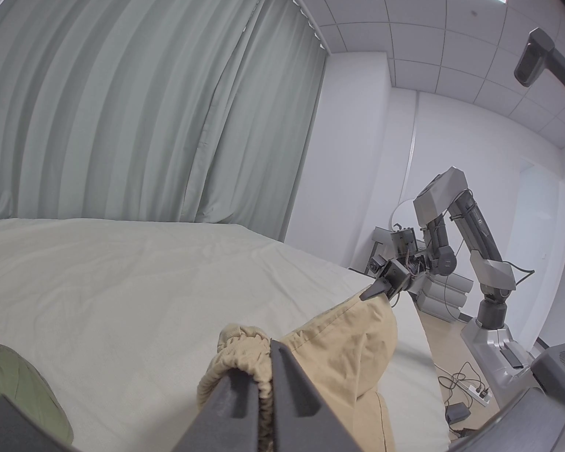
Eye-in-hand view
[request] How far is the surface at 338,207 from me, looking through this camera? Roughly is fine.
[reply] 2.11 m
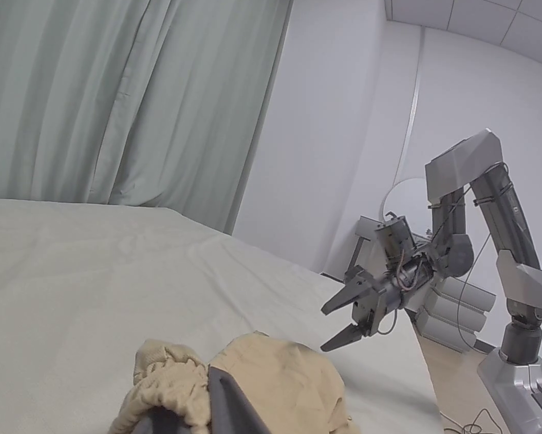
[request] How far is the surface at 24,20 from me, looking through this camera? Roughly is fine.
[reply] 0.56 m
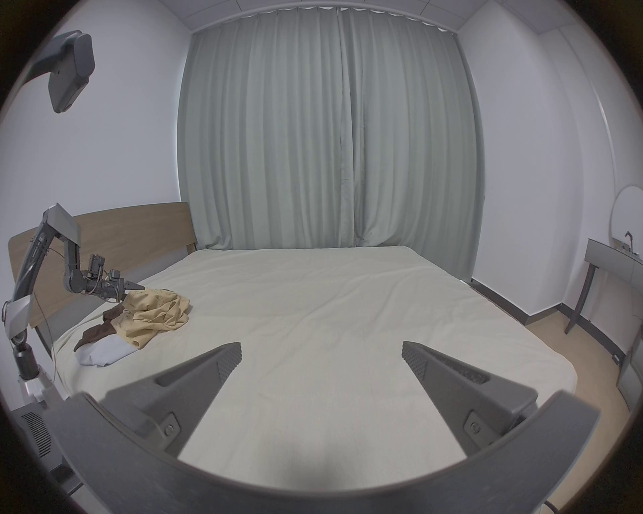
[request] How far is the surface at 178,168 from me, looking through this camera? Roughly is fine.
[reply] 1.20 m
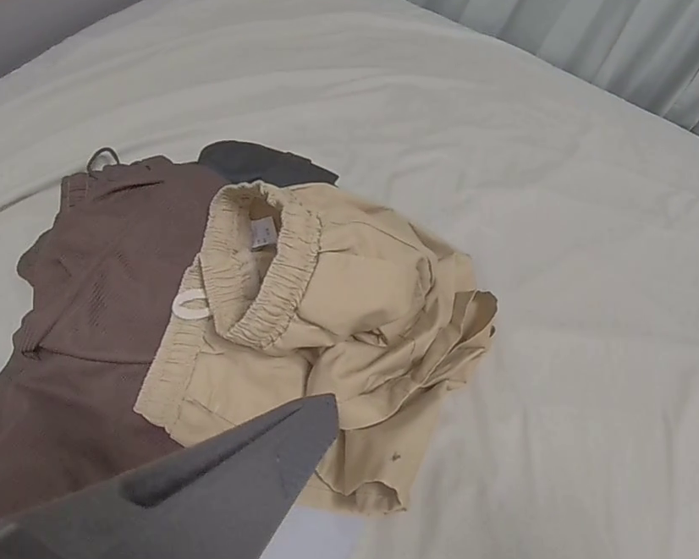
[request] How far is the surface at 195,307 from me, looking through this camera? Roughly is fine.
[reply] 0.36 m
